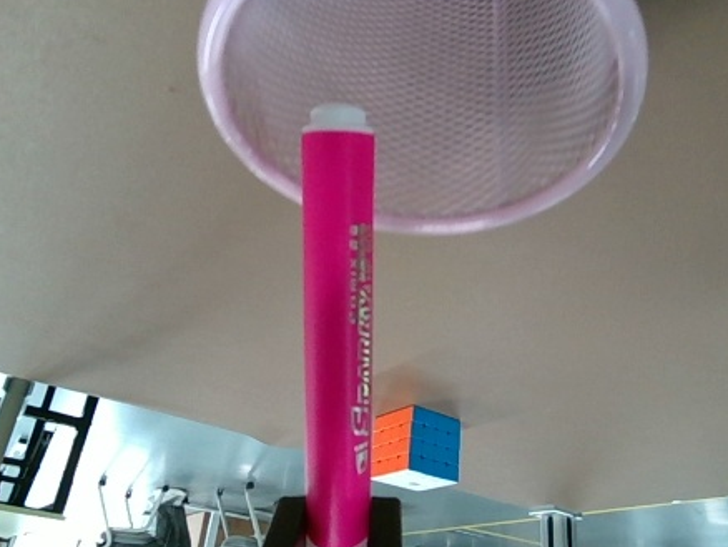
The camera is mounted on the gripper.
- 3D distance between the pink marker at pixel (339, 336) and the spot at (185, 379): 0.474 m
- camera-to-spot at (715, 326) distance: 0.406 m
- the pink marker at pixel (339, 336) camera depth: 0.130 m
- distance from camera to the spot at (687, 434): 0.598 m
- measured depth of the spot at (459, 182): 0.166 m
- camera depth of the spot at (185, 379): 0.571 m
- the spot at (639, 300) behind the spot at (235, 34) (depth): 0.255 m
